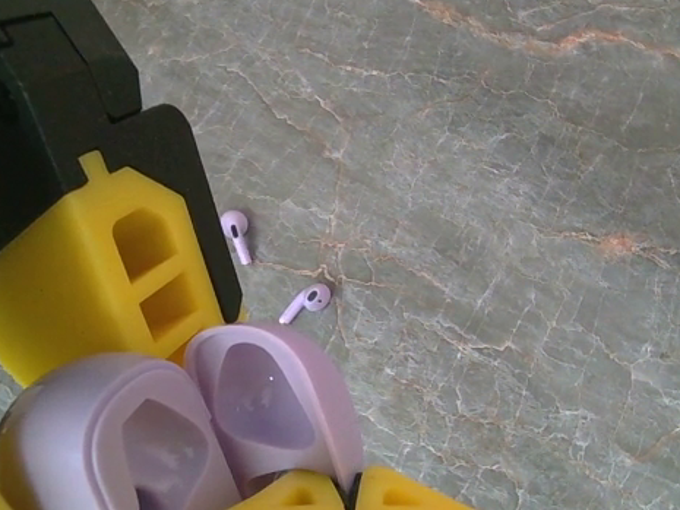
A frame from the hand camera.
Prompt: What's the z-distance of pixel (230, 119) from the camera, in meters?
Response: About 0.355 meters from the camera.

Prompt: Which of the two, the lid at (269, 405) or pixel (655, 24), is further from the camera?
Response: My answer is pixel (655, 24).

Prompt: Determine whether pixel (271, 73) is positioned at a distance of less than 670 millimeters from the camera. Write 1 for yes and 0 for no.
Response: 1

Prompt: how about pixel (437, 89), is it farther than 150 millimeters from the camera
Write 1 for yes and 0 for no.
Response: 1

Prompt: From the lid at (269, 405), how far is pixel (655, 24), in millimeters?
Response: About 307 millimeters apart.

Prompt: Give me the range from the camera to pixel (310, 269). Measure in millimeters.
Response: Roughly 319 millimeters from the viewpoint.

